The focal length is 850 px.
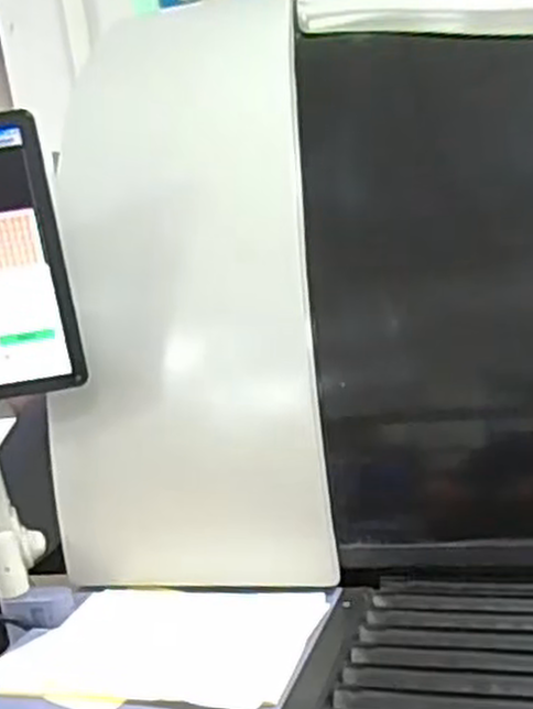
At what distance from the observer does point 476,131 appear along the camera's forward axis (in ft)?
5.97

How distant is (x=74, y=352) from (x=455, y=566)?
0.52 m

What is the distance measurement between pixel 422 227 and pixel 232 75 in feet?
2.76

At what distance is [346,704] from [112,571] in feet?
1.33

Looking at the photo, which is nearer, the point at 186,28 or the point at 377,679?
the point at 377,679

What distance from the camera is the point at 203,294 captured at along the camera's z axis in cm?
106.9

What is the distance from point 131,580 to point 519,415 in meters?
1.09

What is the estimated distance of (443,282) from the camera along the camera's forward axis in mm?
1934

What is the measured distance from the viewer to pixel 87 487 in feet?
3.55

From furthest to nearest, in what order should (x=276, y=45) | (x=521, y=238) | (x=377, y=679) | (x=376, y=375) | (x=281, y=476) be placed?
(x=376, y=375), (x=521, y=238), (x=276, y=45), (x=281, y=476), (x=377, y=679)

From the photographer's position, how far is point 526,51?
5.498 feet

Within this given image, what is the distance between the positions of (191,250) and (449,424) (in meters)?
1.06

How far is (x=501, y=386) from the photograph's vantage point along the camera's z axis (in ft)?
6.13

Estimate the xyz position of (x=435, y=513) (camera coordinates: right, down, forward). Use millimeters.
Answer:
(389, 366, 1929)

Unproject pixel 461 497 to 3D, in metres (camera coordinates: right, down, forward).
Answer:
(0.447, 0.326, 1.920)

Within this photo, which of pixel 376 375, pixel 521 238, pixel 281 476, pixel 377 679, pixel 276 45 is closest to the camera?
pixel 377 679

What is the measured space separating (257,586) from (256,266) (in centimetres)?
39.0

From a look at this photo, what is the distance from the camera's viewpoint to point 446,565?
1016 millimetres

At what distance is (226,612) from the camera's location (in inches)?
38.98

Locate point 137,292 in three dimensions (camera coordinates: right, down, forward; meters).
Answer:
(-0.160, -0.075, 1.085)

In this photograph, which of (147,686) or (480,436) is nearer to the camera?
(147,686)

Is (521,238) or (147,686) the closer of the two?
(147,686)

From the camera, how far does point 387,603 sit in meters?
0.97
